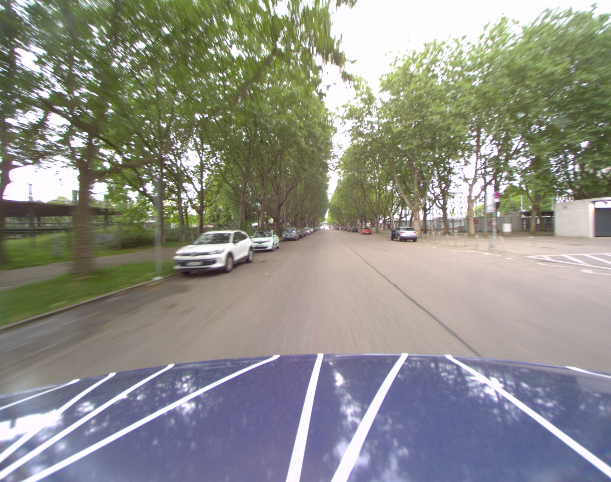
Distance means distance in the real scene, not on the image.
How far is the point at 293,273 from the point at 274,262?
3394 millimetres

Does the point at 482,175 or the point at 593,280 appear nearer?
the point at 593,280

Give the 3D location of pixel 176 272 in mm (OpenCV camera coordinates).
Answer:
(-4425, 1090, 9007)

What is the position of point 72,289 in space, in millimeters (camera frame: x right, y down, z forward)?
(-6536, 1346, 7563)

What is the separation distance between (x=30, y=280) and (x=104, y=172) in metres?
5.08

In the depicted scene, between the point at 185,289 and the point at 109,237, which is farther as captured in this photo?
the point at 109,237

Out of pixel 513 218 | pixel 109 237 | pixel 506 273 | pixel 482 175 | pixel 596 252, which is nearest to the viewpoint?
pixel 506 273

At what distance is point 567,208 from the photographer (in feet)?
74.7

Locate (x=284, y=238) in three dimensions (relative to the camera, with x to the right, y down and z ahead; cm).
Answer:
(-251, -38, 3162)

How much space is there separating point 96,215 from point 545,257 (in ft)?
201

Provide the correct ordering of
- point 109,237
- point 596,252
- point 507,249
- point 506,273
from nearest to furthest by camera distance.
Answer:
point 506,273 → point 596,252 → point 507,249 → point 109,237

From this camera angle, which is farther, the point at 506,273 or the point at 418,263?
the point at 418,263

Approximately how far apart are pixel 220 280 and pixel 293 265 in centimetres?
344

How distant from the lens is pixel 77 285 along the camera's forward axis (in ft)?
26.0

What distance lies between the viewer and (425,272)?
28.6 ft

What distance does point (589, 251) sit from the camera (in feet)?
44.0

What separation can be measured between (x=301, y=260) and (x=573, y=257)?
13.9 metres

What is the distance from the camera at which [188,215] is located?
1677 inches

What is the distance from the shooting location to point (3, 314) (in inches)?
232

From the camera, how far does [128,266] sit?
11.1m

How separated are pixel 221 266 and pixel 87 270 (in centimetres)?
397

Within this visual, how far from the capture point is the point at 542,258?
39.4ft

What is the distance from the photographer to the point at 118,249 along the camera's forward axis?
19387mm
